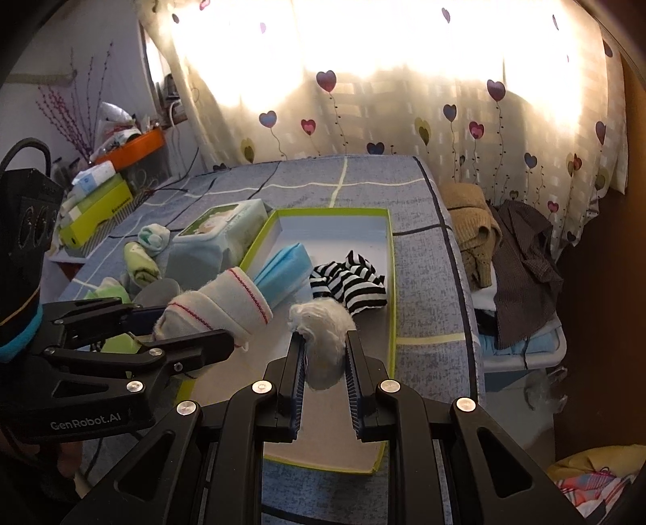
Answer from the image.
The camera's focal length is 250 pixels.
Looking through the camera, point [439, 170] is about 0.57 m away.
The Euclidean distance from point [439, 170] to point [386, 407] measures 0.66 m.
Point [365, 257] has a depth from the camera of 0.29 m.
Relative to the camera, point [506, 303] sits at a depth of 0.47 m.
